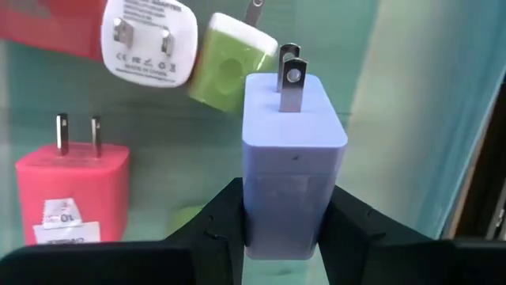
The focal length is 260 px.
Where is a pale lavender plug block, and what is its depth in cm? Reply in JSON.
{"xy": [292, 150], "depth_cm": 6.6}
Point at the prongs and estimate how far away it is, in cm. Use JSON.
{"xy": [292, 96], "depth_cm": 7.4}
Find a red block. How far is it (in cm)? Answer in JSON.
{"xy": [72, 194], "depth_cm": 9.2}
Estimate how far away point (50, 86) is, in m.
0.11
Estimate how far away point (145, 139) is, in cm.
12.4
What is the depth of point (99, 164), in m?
0.10
